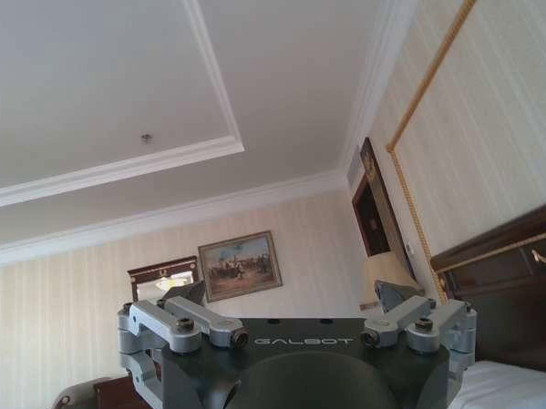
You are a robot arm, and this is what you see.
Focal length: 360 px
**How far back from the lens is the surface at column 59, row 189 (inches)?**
I'd estimate 120.3 in.

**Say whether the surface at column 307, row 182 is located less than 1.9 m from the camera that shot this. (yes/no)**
no

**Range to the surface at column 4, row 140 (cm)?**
About 244.1 cm from the camera.

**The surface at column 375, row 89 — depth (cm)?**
Roughly 240.8 cm from the viewpoint.

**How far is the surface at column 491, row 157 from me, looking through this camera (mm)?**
Somewhere near 1340 mm.

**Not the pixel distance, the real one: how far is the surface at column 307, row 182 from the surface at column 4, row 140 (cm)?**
270.6 cm

